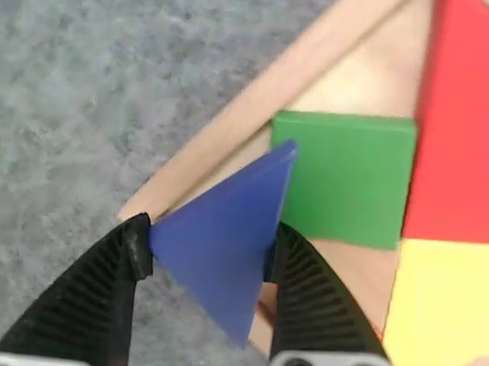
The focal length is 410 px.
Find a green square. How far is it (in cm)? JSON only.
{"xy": [351, 178], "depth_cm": 11.9}
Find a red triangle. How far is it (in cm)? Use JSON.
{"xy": [458, 103], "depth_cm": 10.8}
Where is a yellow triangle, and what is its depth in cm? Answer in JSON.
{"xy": [440, 309], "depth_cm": 13.4}
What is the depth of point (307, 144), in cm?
11.7
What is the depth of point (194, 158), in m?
0.130
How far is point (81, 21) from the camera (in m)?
0.123
